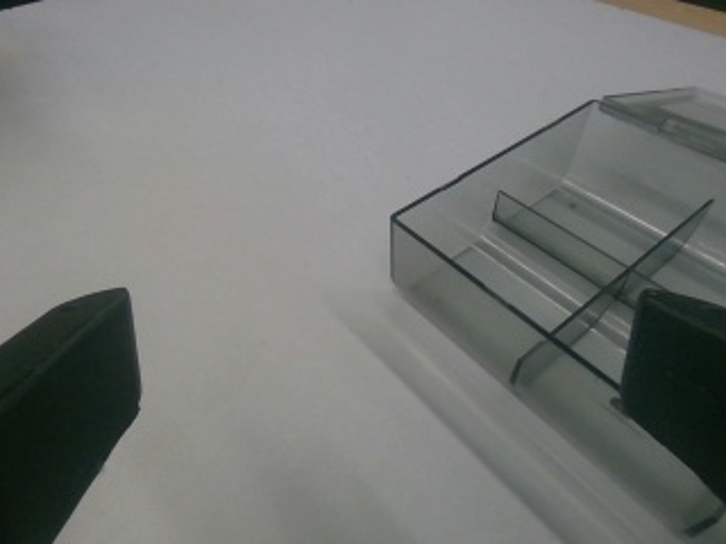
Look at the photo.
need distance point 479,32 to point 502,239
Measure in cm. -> 23.5
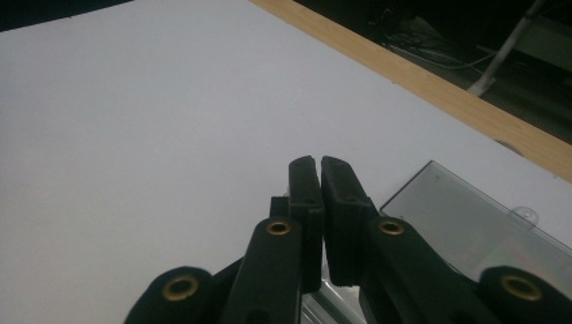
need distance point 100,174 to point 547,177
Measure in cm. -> 43.8
